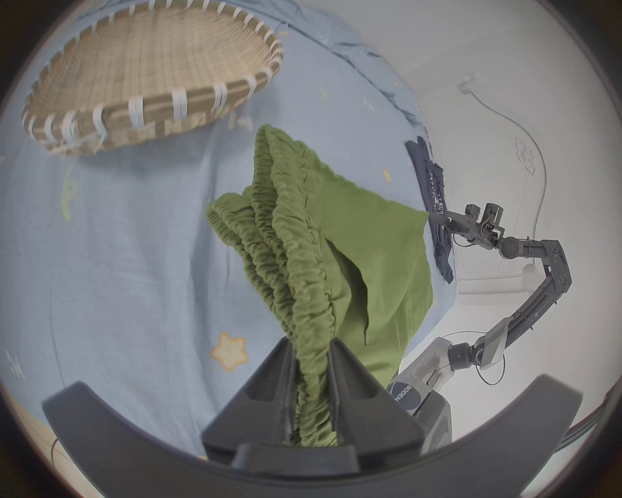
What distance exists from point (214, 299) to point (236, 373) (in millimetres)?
76

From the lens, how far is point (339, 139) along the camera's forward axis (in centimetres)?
25.9

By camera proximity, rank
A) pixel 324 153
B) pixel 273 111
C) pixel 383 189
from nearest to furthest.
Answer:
pixel 273 111
pixel 324 153
pixel 383 189

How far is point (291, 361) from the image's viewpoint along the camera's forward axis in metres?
0.065

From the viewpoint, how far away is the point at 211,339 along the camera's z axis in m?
0.122

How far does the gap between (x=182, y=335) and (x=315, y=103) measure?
371mm

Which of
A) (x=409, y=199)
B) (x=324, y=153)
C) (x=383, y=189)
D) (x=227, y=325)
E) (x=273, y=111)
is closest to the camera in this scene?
(x=227, y=325)

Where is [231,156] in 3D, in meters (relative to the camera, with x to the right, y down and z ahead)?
(-0.082, -0.095, 0.149)

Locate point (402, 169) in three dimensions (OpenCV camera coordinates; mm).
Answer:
(265, -232, 422)

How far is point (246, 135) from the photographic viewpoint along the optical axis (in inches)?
6.28

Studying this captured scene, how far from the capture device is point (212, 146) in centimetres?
13.7

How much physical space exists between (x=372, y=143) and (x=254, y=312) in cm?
40.2

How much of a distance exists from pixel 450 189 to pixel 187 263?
1.189 meters

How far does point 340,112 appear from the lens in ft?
0.912

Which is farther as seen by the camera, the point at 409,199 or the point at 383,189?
the point at 409,199

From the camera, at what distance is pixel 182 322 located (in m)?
0.110

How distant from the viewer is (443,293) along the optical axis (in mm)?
542

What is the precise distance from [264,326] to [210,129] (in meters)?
0.210

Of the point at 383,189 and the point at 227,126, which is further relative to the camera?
the point at 383,189

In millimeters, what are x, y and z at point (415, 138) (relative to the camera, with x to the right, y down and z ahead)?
(486, -517, 619)

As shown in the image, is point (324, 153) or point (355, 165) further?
point (355, 165)

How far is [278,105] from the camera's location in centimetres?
19.0

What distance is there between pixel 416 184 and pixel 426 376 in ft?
1.874
